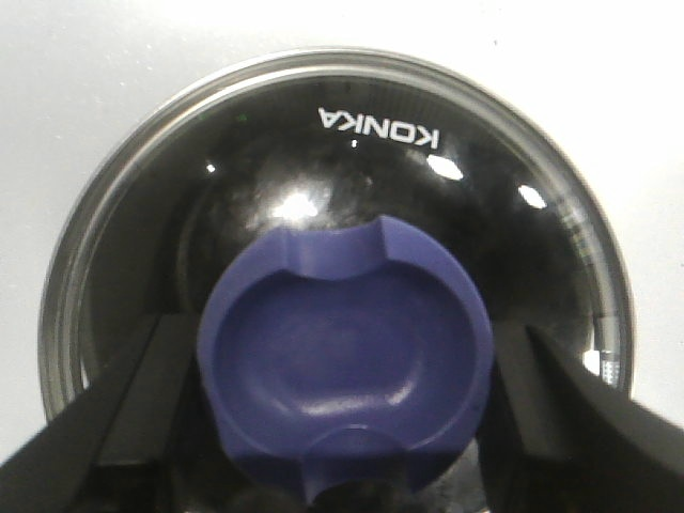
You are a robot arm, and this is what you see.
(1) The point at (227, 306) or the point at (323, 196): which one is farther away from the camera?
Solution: point at (323, 196)
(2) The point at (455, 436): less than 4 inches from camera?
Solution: Yes
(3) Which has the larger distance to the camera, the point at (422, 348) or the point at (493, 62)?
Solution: point at (493, 62)
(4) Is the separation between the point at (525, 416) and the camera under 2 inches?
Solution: No
